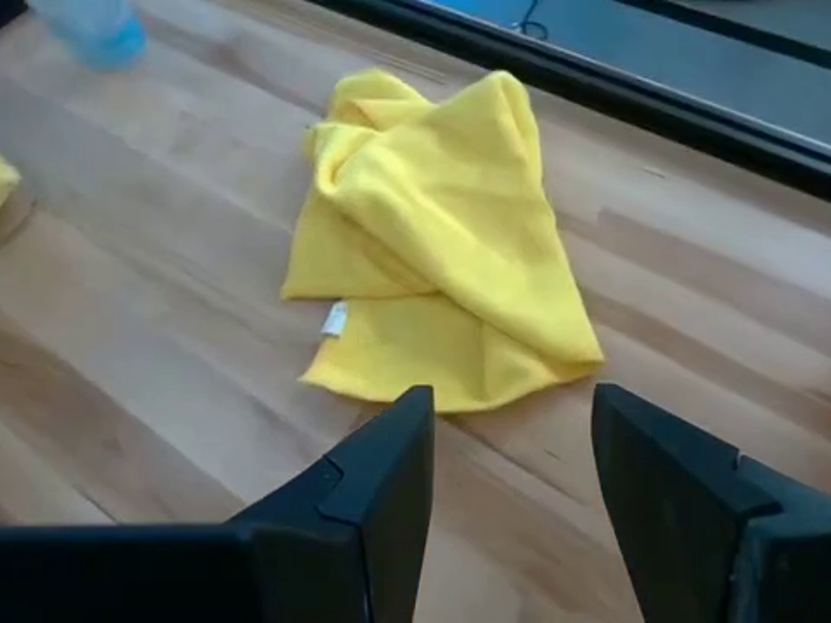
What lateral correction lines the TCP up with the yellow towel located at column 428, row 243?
32 millimetres left
